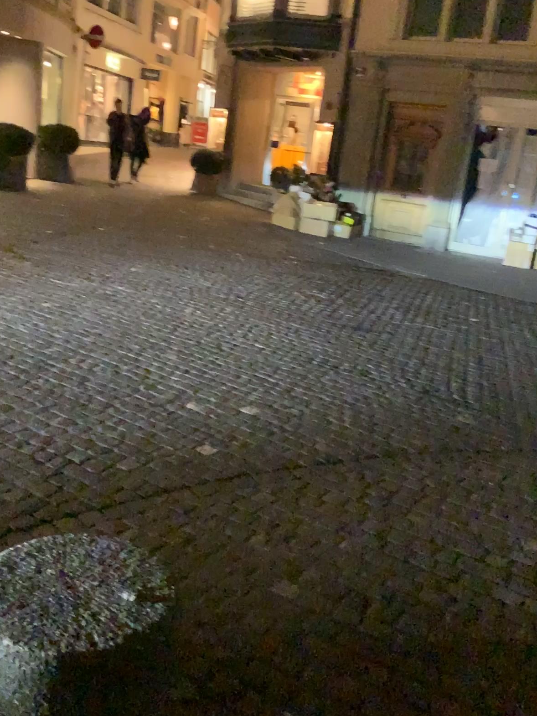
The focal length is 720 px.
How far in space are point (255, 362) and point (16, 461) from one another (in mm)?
2104

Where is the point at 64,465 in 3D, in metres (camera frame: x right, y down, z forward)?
(-0.88, 0.46, 3.12)

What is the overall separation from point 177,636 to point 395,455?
220cm

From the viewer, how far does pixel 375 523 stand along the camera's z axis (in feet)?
9.83

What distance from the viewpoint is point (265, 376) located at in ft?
15.3

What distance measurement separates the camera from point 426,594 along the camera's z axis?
2539 millimetres

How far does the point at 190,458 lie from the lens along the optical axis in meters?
3.37

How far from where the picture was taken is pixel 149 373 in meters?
4.40

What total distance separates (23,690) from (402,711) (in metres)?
1.02

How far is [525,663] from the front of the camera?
225 centimetres

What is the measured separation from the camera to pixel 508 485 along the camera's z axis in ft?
11.6

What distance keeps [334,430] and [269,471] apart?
710 mm

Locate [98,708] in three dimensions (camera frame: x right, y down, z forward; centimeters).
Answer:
(-35, 73, 153)

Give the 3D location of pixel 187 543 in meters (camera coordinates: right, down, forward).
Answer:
(-0.29, 0.67, 2.65)

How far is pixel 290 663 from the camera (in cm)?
211

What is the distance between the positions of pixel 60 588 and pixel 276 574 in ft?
3.40

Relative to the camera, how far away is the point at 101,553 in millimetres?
1810
